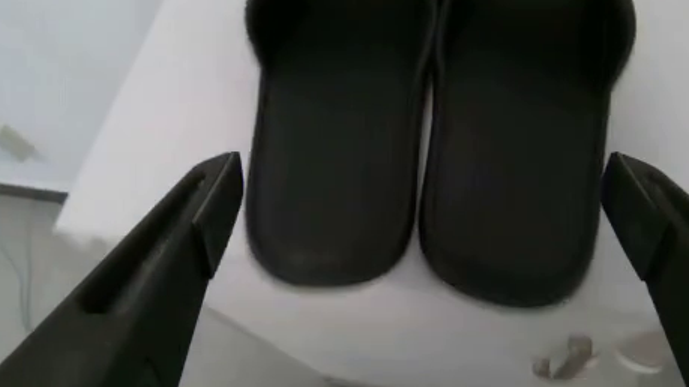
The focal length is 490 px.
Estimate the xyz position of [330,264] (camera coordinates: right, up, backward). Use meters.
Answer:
(-0.006, -0.032, -0.221)

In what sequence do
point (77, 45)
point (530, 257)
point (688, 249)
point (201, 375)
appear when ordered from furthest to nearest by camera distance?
1. point (201, 375)
2. point (77, 45)
3. point (530, 257)
4. point (688, 249)

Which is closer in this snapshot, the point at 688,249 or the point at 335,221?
the point at 688,249

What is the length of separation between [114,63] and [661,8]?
63.6 centimetres

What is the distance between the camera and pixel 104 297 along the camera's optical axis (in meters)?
0.085

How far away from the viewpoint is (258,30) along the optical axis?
24.7 cm

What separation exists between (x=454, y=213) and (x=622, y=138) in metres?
0.101

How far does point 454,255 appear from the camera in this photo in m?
0.214

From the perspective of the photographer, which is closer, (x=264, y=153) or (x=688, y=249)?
(x=688, y=249)

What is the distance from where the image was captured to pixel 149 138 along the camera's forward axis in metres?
0.272

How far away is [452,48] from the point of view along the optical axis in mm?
247

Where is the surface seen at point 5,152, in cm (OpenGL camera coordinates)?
(-60.8, 7.5, -93.8)

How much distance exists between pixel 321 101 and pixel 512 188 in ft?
0.340

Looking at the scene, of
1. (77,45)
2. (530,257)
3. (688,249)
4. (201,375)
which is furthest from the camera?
(201,375)

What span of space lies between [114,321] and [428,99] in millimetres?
200

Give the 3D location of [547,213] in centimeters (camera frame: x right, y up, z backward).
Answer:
(9.2, -0.9, -21.4)

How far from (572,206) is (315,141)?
0.125m

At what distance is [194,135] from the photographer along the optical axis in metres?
0.270

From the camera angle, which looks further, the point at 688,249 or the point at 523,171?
the point at 523,171

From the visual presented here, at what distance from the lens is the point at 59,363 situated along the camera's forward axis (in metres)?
0.071

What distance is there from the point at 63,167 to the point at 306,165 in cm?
94.7

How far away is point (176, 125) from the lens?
0.274 m

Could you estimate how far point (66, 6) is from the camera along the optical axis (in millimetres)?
597
